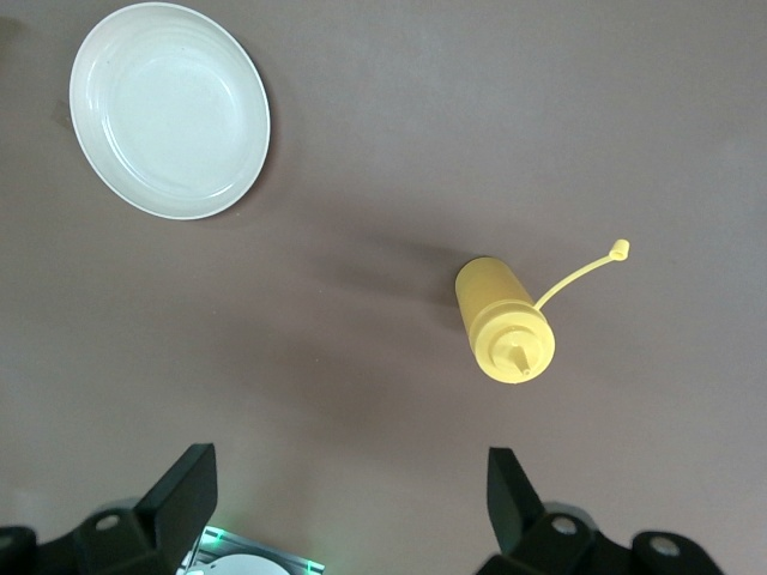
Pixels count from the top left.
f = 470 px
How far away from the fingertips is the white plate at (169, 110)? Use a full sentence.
The Euclidean distance from the gripper fingertips to the white plate is 44.2 centimeters.
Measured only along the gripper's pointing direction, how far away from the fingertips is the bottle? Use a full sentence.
Measured along the approach axis, the fingertips are short of the bottle by 19.9 centimeters.
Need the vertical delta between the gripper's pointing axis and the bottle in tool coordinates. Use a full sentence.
In the tool frame, the up-or-down offset from the tool line to the bottle is 1.5 centimeters up.
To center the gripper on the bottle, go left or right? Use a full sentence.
With the gripper as reference, the bottle sits to the right.
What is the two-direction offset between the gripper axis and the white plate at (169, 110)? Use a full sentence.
The in-plane displacement from the gripper axis to the white plate at (169, 110) amounts to 20.7 centimeters left and 20.5 centimeters up.
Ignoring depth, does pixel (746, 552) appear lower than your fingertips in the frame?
Yes.
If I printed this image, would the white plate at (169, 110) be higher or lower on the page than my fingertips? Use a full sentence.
In the image, the white plate at (169, 110) appears higher than the fingertips.
